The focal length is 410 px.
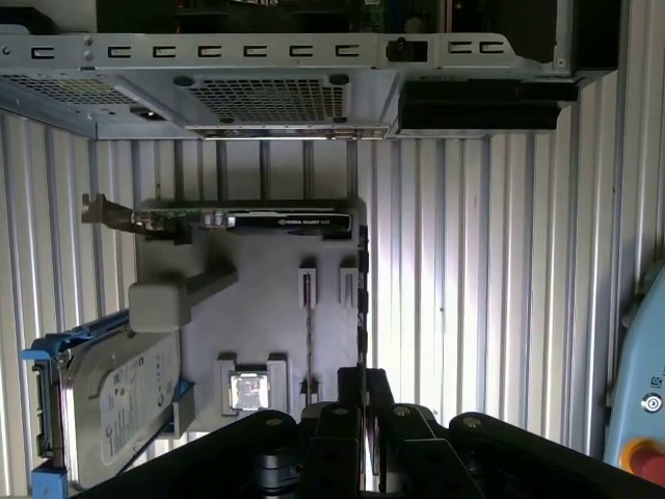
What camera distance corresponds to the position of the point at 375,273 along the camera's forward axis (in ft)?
1.226

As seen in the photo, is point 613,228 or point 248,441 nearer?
point 248,441

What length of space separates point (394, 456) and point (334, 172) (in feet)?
0.968

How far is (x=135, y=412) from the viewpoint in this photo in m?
0.297

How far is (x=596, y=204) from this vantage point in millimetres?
369

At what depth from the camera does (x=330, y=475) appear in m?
0.082

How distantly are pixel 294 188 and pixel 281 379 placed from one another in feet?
0.563

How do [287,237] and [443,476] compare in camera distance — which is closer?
[443,476]

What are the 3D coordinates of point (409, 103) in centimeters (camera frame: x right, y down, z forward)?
(4.1, -8.0, 21.9)

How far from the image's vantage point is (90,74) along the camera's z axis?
0.203 m

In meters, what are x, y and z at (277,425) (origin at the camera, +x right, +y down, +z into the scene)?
(-0.014, 0.045, 0.107)

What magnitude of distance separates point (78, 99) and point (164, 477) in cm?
29.7

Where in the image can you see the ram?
(363, 282)

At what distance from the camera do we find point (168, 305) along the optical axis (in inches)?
9.23

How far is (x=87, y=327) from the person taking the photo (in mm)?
256

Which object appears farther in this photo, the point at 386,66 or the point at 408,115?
the point at 408,115

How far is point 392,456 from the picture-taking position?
0.332ft

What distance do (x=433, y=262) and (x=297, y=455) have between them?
290 mm
